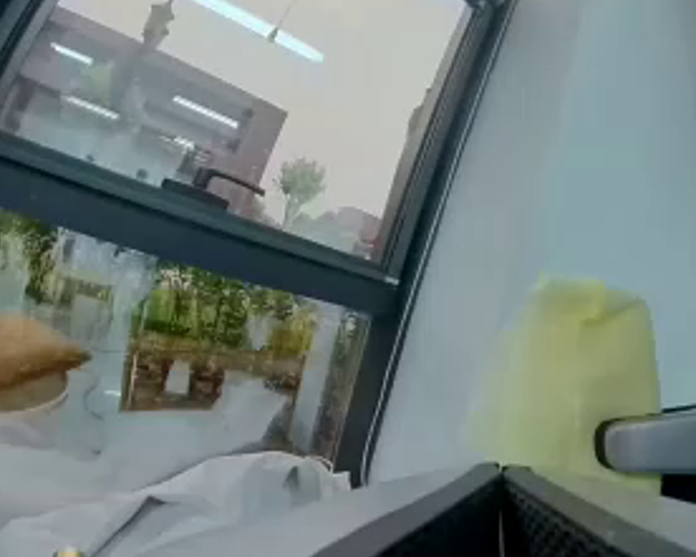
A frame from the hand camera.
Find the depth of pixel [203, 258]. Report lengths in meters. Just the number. 0.674
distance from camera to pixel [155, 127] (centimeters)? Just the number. 63.7
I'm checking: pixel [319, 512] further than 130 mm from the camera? no
